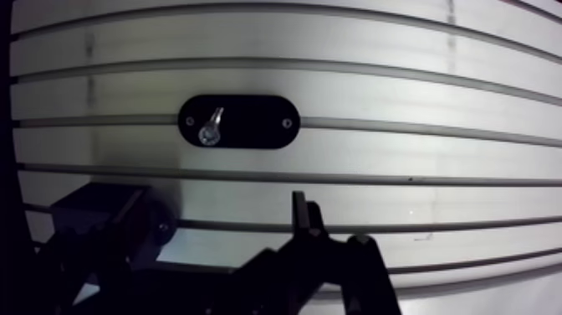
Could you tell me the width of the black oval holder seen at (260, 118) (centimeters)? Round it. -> That'd be about 4 cm.
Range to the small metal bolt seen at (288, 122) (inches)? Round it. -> Around 11 in.
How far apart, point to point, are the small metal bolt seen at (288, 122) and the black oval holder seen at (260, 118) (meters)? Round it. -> About 0.02 m apart.
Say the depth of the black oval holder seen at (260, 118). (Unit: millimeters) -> Close to 266 mm.
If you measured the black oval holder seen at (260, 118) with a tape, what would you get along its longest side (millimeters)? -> Around 105 mm long.
